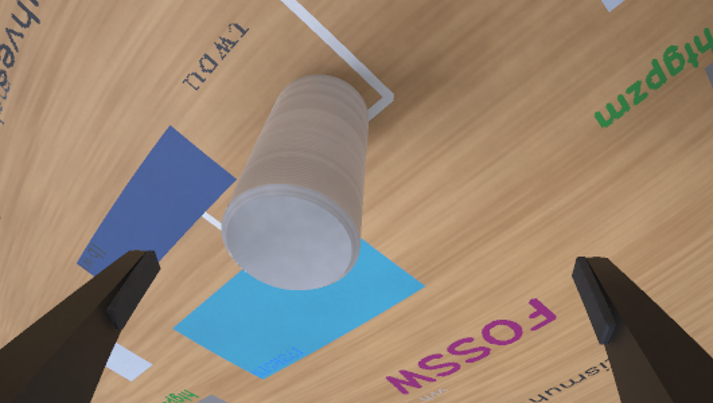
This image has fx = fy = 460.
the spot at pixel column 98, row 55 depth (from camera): 0.092 m
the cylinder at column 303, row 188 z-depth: 0.061 m
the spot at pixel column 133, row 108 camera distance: 0.100 m
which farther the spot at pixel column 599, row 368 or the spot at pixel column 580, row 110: the spot at pixel column 599, row 368
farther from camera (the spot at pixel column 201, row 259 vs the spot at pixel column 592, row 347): the spot at pixel column 592, row 347
